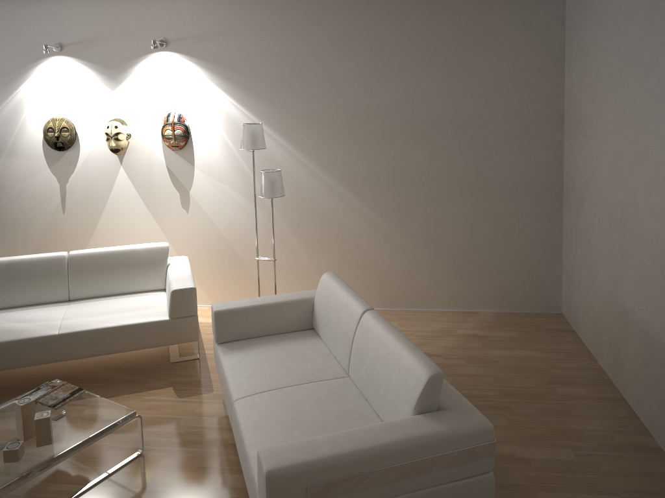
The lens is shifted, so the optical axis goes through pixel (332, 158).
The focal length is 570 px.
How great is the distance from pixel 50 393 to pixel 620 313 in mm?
3297

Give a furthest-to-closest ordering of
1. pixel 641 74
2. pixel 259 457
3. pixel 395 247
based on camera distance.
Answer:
1. pixel 395 247
2. pixel 641 74
3. pixel 259 457

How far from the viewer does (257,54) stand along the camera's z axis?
15.9ft

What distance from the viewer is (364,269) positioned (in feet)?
16.2

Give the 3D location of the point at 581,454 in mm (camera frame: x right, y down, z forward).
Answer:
(1261, 1504, 2879)

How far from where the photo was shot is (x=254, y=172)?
14.5ft

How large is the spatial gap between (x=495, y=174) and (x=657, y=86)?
6.23ft

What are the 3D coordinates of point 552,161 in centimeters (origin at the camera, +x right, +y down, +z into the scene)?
(180, 3, 464)

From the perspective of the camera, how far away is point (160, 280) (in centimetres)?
441

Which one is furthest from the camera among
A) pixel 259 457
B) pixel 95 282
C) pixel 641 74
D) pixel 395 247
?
pixel 395 247

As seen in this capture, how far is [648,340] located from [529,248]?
169 centimetres

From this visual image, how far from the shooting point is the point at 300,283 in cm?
501

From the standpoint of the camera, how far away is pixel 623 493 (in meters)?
2.60

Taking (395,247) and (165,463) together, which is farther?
(395,247)

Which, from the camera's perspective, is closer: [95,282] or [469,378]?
[469,378]

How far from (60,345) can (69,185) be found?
6.29ft

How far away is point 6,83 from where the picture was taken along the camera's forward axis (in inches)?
203

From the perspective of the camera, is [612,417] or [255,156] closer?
[612,417]

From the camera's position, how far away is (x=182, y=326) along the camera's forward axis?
3.89 metres

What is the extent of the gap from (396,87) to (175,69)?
1.92 m

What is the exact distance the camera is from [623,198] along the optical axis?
338cm

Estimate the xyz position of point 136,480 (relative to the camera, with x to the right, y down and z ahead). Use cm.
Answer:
(-96, 158, 278)

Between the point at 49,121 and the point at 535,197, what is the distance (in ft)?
14.1
